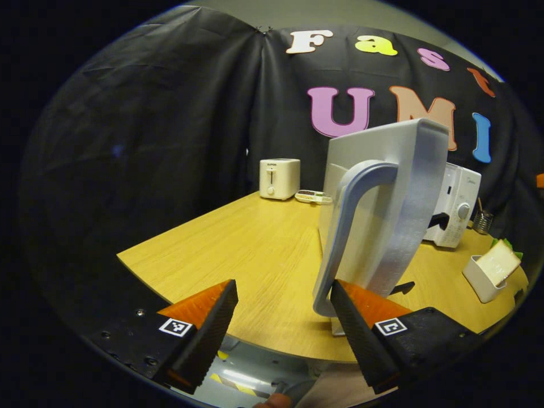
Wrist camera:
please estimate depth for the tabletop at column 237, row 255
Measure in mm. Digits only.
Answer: 295
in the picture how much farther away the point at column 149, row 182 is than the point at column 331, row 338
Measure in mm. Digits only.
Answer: 321
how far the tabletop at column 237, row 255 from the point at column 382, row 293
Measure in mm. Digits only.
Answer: 239
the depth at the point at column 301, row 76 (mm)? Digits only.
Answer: 687
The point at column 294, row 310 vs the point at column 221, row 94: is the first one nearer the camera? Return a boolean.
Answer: True
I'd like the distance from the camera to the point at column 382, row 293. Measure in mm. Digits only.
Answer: 107
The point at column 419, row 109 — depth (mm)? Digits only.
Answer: 460
